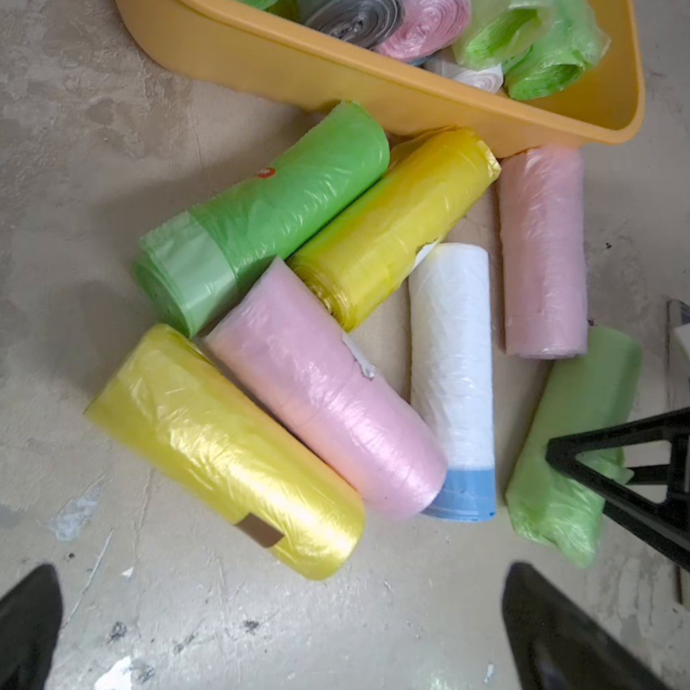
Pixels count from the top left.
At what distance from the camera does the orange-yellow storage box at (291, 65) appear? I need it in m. 0.209 m.
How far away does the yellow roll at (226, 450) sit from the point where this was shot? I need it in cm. 18.4 cm.
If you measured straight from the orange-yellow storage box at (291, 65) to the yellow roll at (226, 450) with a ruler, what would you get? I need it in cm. 16.4 cm.
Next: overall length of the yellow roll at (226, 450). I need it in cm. 12.7 cm.
